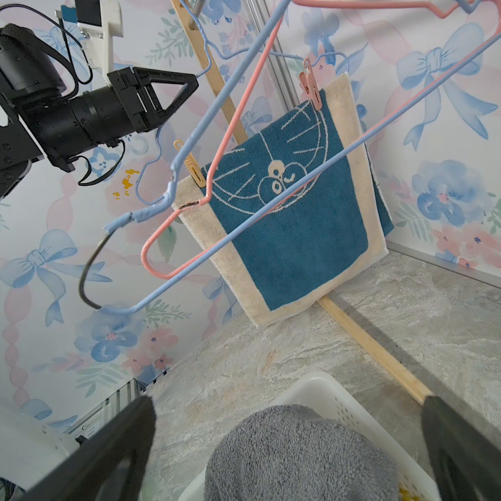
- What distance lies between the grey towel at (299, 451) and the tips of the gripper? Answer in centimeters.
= 22.8
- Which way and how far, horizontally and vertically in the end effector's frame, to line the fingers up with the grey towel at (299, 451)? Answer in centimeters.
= 0.6 to the right / 20.3 down
